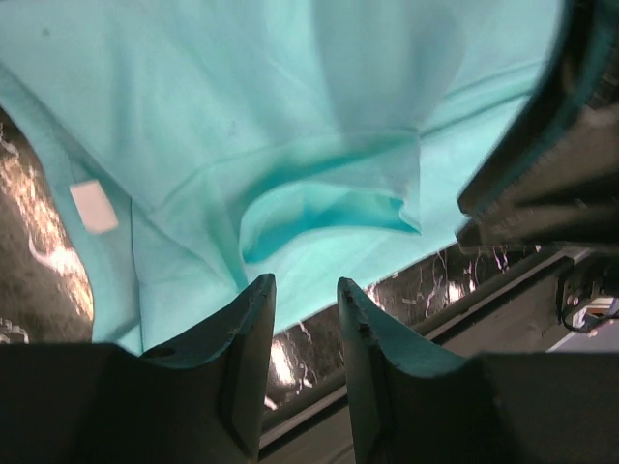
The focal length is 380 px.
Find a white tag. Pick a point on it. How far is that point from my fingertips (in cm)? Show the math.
Where the fingertips would meet: pixel (306, 284), depth ≈ 14.9 cm
White tag: pixel (95, 210), depth ≈ 18.8 cm
Forward = object depth - fingertip depth = 18.8 - 14.9 = 3.9 cm
Right of the fingertips ≈ -10.7 cm
Down from the fingertips ≈ -3.2 cm
Distance = √(forward² + right² + down²) = √(3.9² + (-10.7)² + (-3.2)²) = 11.8 cm
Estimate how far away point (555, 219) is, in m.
0.17
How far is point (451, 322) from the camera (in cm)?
38.3
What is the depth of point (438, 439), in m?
0.04
